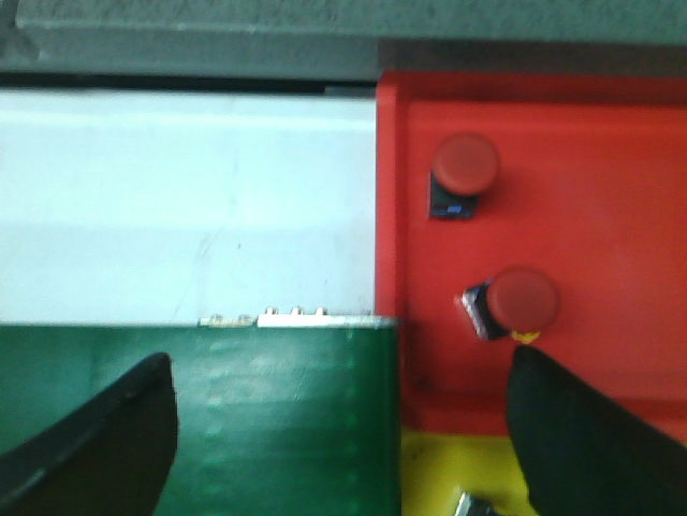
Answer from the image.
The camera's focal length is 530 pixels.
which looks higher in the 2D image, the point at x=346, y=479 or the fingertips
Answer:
The fingertips
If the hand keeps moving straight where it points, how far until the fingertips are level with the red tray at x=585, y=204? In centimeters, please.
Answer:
25.9 centimeters
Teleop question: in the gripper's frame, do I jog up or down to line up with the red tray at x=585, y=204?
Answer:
Down
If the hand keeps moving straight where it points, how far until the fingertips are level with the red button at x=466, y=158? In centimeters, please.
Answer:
20.1 centimeters
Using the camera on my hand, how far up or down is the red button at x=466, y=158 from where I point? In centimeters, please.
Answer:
Up by 1.2 centimeters
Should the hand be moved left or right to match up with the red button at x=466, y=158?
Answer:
Right
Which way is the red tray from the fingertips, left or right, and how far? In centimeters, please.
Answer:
Right by 16.5 centimeters
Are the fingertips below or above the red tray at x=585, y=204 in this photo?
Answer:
Below
